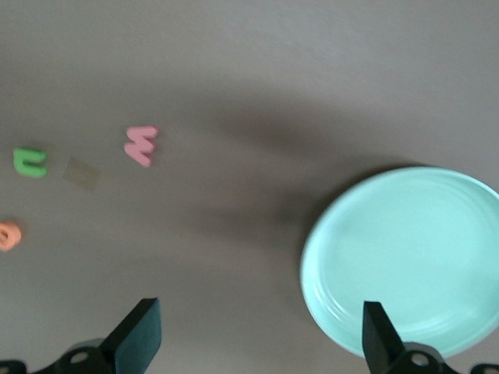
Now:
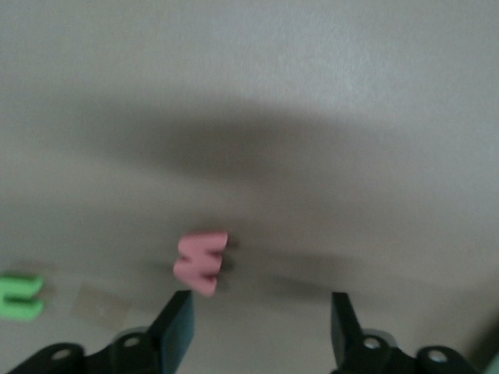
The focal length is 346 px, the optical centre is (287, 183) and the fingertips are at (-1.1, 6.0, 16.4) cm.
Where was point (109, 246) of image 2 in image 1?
[85, 133]
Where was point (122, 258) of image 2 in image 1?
[94, 141]
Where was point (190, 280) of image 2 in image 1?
[134, 156]
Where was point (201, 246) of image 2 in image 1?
[141, 134]
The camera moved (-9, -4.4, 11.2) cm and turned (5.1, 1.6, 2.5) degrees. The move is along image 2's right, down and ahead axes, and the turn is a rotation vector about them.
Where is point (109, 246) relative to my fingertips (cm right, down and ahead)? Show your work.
In image 1: (85, 133)
Lens distortion: small
With the camera's turn undone = (85, 133) rotated by (-5.1, -1.6, -2.5) degrees = (72, 173)
Shift in y = 173 - 246 = -73 px
Pixels from centre = 173 - 183 = -10 px
Depth = (focal length * move down - pixels from centre * move ahead) / shift = (346 * (-4.4) - (-10) * 11.2) / (-73) = (-1522.4 - (-112)) / (-73) = -1410.4 / (-73) = 19.3 cm
Right of the camera = (x - centre x) * depth / focal length = (109 - 287) * 19.3 / 346 = -9.9 cm
Down from the camera = (y - centre y) * depth / focal length = (246 - 183) * 19.3 / 346 = 3.5 cm
Offset = (right, down, depth) - fingertips = (-9.9, 3.5, 19.3) - (-1.1, 6.0, 16.4) = (-8.8, -2.5, 2.9) cm
Between the fingers? no
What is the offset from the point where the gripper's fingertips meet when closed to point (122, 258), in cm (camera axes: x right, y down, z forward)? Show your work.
In image 1: (94, 141)
Lens distortion: small
With the camera's turn undone = (94, 141) rotated by (-5.1, -1.6, -2.5) degrees = (81, 180)
Shift in y = 180 - 258 = -78 px
Pixels from centre = 180 - 183 = -3 px
Depth = (focal length * move down - pixels from centre * move ahead) / shift = (346 * (-4.4) - (-3) * 11.2) / (-78) = (-1522.4 - (-33.6)) / (-78) = -1488.8 / (-78) = 19.1 cm
Right of the camera = (x - centre x) * depth / focal length = (122 - 287) * 19.1 / 346 = -9.1 cm
Down from the camera = (y - centre y) * depth / focal length = (258 - 183) * 19.1 / 346 = 4.1 cm
Offset = (right, down, depth) - fingertips = (-9.1, 4.1, 19.1) - (-1.1, 6.0, 16.4) = (-8.0, -1.9, 2.7) cm
Between the fingers? no
